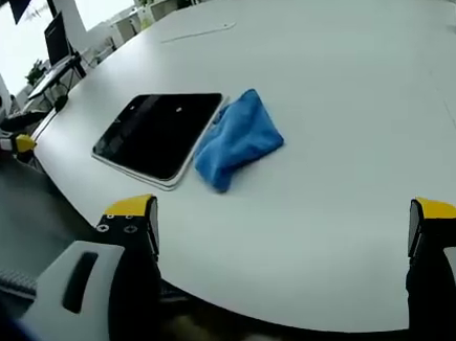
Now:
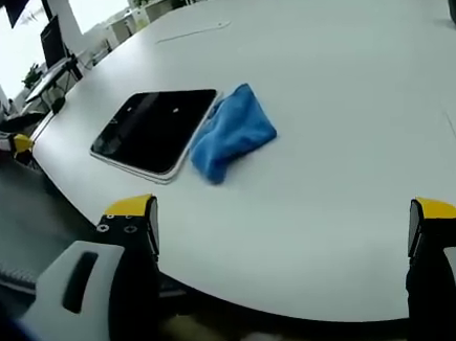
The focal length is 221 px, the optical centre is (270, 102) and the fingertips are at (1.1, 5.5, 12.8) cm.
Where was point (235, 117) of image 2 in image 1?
[242, 123]
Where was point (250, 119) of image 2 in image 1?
[256, 126]
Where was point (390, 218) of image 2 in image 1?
[393, 224]
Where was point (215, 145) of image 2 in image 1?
[221, 153]
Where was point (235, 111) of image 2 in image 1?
[241, 117]
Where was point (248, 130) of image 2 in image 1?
[255, 137]
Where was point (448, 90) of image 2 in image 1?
[455, 98]
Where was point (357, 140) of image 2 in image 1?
[365, 148]
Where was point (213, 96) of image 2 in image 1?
[218, 100]
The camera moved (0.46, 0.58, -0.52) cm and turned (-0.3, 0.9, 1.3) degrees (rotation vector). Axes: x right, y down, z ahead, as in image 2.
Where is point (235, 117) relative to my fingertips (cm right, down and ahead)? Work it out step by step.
Match in image 1: (242, 123)
Lens distortion: small
Corrected for the turn = (242, 123) rotated by (0.3, -0.9, -1.3) degrees = (239, 123)
Disparity in y = 123 - 117 = 6 px, too small to triangulate
Estimated depth ≈ 24.7 cm
Right of the camera = (x - centre x) * depth / focal length = (235 - 270) * 24.7 / 221 = -3.9 cm
Down from the camera = (y - centre y) * depth / focal length = (117 - 102) * 24.7 / 221 = 1.7 cm
Offset = (right, down, depth) - fingertips = (-3.9, 1.7, 24.7) - (1.1, 5.5, 12.8) = (-5.0, -3.8, 11.9) cm
Between the fingers? no
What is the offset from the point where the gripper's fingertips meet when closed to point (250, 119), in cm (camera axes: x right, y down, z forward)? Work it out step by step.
Match in image 1: (256, 126)
Lens distortion: small
Corrected for the turn = (256, 126) rotated by (0.3, -0.9, -1.3) degrees = (253, 125)
Disparity in y = 125 - 119 = 6 px, too small to triangulate
Estimated depth ≈ 25.1 cm
Right of the camera = (x - centre x) * depth / focal length = (250 - 270) * 25.1 / 221 = -2.3 cm
Down from the camera = (y - centre y) * depth / focal length = (119 - 102) * 25.1 / 221 = 1.9 cm
Offset = (right, down, depth) - fingertips = (-2.3, 1.9, 25.1) - (1.1, 5.5, 12.8) = (-3.4, -3.6, 12.3) cm
Between the fingers? no
